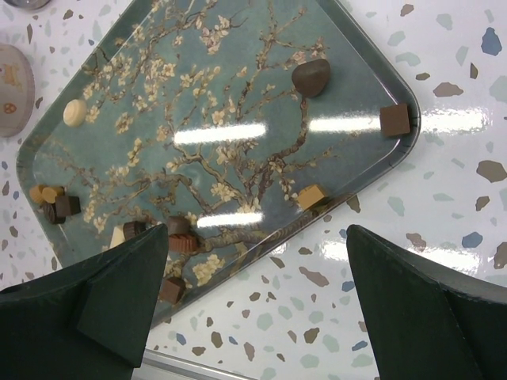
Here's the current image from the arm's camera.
(1) Would a small rightward shift of the gripper, as seen by the wrist camera, take it toward or away from the brown square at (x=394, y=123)?
Solution: toward
(2) In the camera view, is neither 'the gripper is left of the brown square' nor 'the brown square is right of the gripper' false?
Solution: yes
